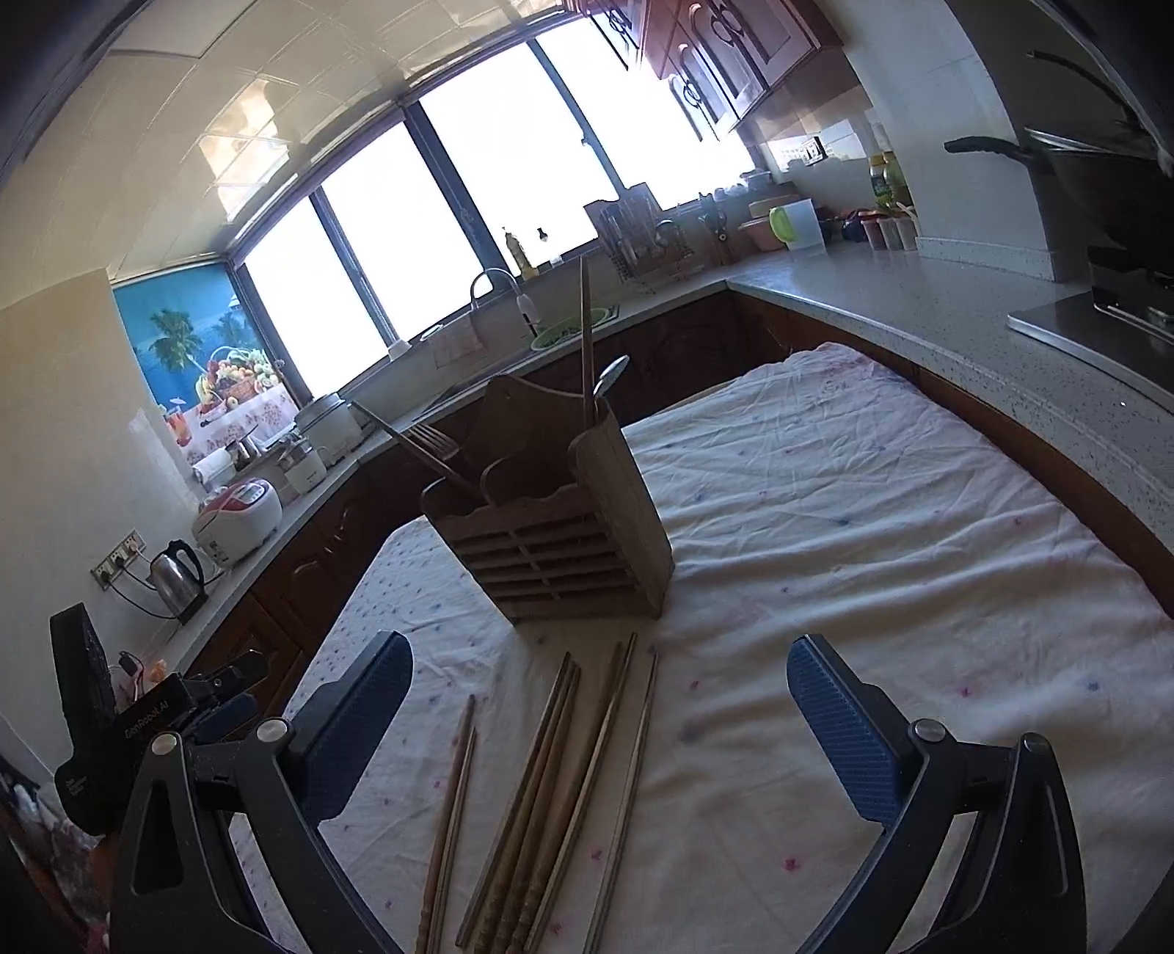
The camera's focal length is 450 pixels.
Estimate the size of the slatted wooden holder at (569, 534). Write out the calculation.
Actual size ≈ 18.5 cm
Opposite edges: (486, 396), (592, 617)
Apparent size = sqrt((592 - 486)^2 + (617 - 396)^2) = 245 px
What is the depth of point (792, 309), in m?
0.711
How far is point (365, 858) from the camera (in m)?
0.210
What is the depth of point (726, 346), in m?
1.268
